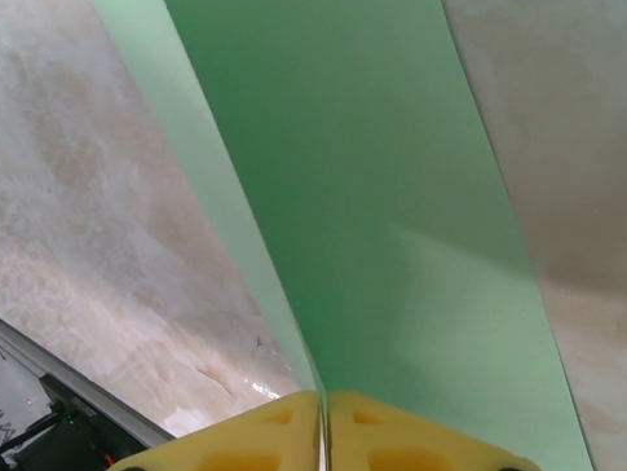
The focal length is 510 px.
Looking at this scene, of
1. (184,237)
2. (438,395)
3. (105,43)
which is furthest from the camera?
(184,237)

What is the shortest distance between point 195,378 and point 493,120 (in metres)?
0.21

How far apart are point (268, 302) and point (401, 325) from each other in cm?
5.8

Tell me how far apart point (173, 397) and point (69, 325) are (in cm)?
12.3

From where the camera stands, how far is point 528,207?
0.309 ft

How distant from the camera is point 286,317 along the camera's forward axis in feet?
0.56

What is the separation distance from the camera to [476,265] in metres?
0.10

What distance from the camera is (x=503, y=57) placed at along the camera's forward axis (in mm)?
84

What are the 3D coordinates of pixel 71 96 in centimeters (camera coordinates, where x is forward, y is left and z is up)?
(19.3, 9.2, 5.3)

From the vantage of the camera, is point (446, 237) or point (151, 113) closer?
point (446, 237)

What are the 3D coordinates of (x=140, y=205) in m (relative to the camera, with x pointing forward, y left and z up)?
(0.199, 0.068, 0.012)

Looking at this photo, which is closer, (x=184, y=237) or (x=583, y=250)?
(x=583, y=250)

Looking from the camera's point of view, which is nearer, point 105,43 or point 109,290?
point 105,43

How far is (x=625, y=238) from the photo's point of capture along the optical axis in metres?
0.09

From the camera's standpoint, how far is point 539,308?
0.10 meters

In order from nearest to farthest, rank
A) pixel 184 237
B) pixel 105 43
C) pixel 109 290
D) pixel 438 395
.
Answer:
pixel 438 395 < pixel 105 43 < pixel 184 237 < pixel 109 290

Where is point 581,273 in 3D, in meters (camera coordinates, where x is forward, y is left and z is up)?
(0.094, -0.050, -0.007)

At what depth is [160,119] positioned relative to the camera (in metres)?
0.16

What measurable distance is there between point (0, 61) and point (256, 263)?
15.7 centimetres

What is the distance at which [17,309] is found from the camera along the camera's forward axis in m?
0.46

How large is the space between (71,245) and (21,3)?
0.13 metres

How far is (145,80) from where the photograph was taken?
0.16 metres

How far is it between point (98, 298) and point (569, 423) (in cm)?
25.3
